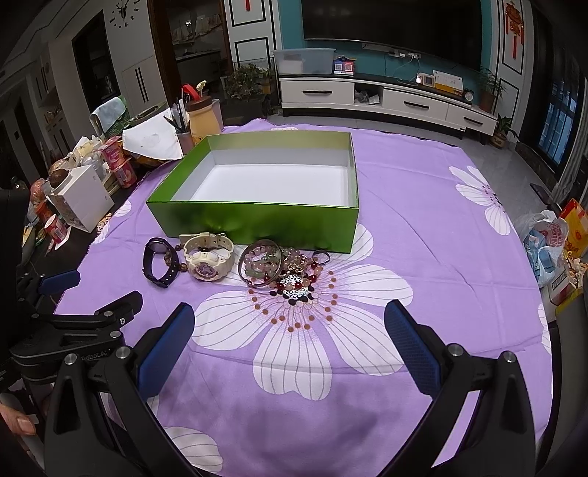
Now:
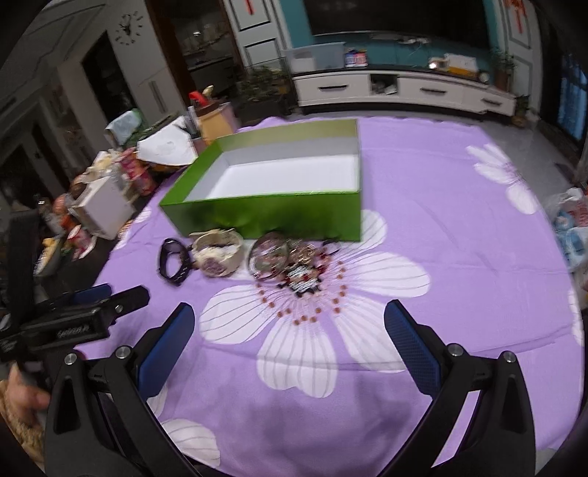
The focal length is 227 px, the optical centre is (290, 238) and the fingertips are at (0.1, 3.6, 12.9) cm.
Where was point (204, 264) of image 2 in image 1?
[196, 268]
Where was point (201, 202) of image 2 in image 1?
[191, 203]
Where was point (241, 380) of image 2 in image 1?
[238, 385]
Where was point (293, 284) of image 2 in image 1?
[286, 292]
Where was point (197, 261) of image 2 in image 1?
[187, 264]
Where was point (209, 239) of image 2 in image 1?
[199, 242]
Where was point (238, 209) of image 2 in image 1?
[228, 213]
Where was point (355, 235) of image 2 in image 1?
[345, 247]
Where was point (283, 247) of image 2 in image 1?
[276, 254]
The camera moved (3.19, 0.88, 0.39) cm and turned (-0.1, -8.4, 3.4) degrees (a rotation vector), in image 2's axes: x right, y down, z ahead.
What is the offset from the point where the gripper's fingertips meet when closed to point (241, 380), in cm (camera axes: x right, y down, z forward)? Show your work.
In image 1: (238, 385)
Lens distortion: large, but it mostly cancels out here
Without the rotation = (238, 385) rotated by (0.1, 8.4, -3.4) degrees = (281, 383)
Shift in x = 281 - 241 = 40 px
Pixels from centre = 281 - 290 = -9 px
Depth = (focal length * move right - pixels from centre * move ahead) / shift = (227 * 3.19 - (-9) * 0.39) / 40 = (724.13 - (-3.51)) / 40 = 727.64 / 40 = 18.2 cm
Right of the camera: about -4.7 cm
Down from the camera: about 13.6 cm
Offset = (right, down, depth) - fingertips = (-4.7, 13.6, 18.2) - (0.1, 3.6, 12.9) = (-4.8, 10.0, 5.3) cm
Between the fingers? no
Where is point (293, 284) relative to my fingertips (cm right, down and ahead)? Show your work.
In image 1: (286, 292)
Lens distortion: small
Without the rotation = (286, 292) rotated by (0.1, 8.4, -3.4) degrees = (323, 291)
Shift in x = 323 - 293 = 30 px
Pixels from centre = 323 - 290 = 33 px
Depth = (focal length * move right - pixels from centre * move ahead) / shift = (227 * 3.19 - 33 * 0.39) / 30 = (724.13 - 12.87) / 30 = 711.26 / 30 = 23.7 cm
Right of the camera = (x - centre x) * depth / focal length = (293 - 290) * 23.7 / 227 = 0.3 cm
Down from the camera = (y - centre y) * depth / focal length = (284 - 238) * 23.7 / 227 = 4.8 cm
Offset = (right, down, depth) - fingertips = (0.3, 4.8, 23.7) - (0.1, 3.6, 12.9) = (0.2, 1.2, 10.8) cm
Between the fingers? no
